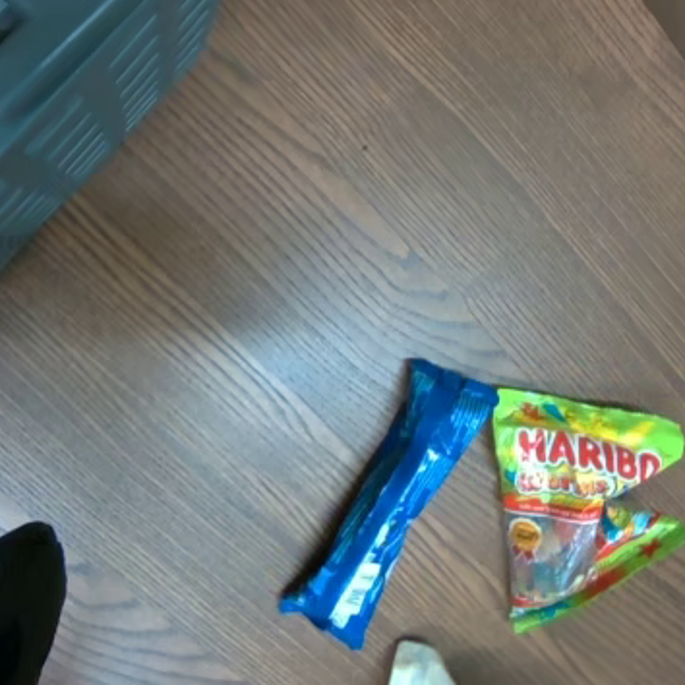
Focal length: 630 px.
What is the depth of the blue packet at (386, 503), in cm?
40.0
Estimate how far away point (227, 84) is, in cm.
38.3
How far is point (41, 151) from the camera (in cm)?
22.7
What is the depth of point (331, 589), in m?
0.39
